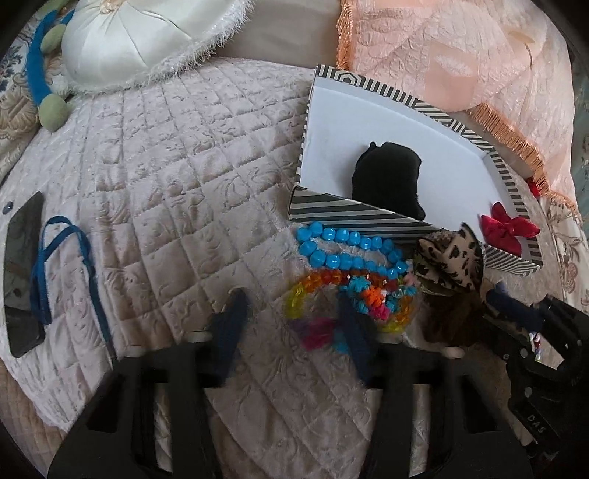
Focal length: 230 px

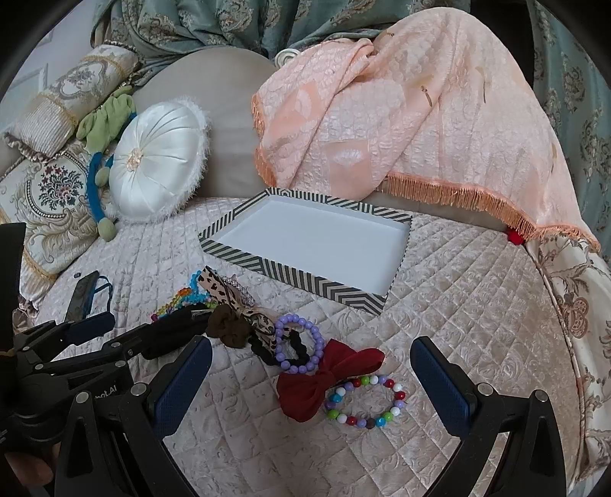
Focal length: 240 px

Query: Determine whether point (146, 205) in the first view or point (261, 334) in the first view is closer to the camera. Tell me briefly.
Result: Looks like point (261, 334) in the first view.
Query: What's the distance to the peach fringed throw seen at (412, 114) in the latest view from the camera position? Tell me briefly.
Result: It's about 368 mm away.
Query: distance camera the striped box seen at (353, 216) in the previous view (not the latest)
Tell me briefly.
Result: 136 mm from the camera.
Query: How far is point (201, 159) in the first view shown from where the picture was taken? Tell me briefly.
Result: Close to 174 mm.
